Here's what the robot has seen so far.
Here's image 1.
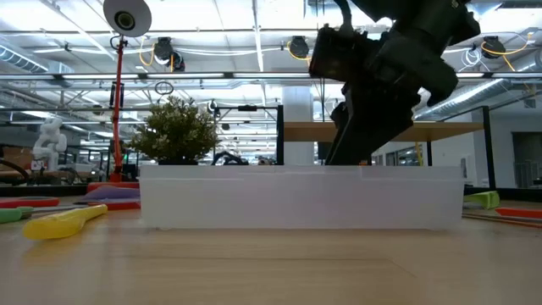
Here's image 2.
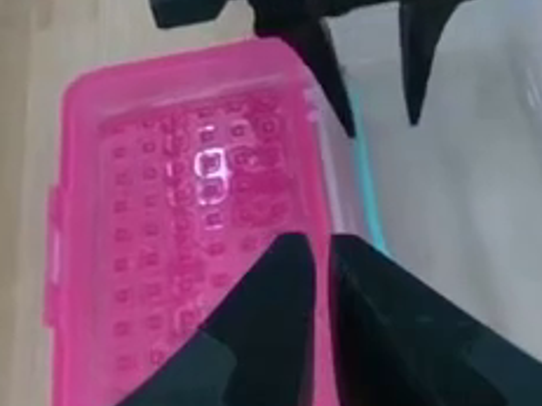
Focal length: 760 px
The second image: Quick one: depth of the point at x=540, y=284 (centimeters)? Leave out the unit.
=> 36.3
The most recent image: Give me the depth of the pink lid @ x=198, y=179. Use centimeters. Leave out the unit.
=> 41.1
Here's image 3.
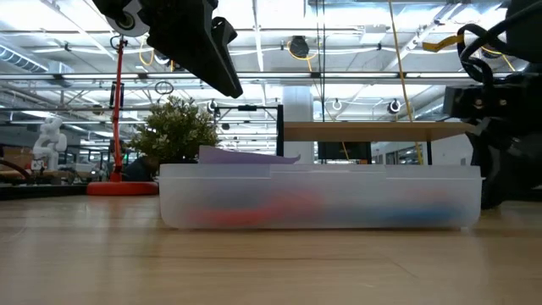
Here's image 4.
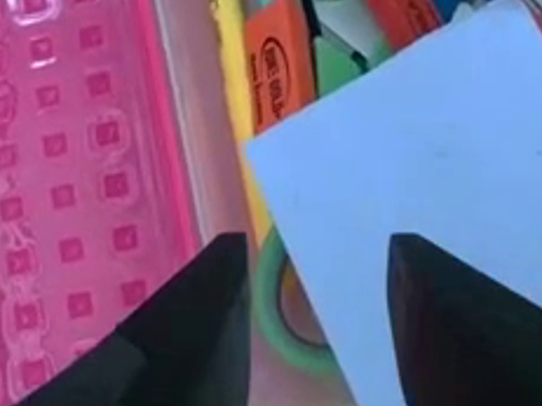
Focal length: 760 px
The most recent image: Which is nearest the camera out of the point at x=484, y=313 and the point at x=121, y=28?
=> point at x=484, y=313
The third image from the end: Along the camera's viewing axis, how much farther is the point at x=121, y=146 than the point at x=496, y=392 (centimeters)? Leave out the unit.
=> 36.4
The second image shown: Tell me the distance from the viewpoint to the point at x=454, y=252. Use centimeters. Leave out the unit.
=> 37.6
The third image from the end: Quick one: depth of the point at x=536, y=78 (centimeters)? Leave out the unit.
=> 40.8
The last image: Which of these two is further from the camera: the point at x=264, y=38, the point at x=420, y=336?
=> point at x=264, y=38
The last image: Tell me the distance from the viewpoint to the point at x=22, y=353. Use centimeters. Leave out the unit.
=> 23.4
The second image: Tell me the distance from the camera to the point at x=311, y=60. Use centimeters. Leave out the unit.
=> 33.9
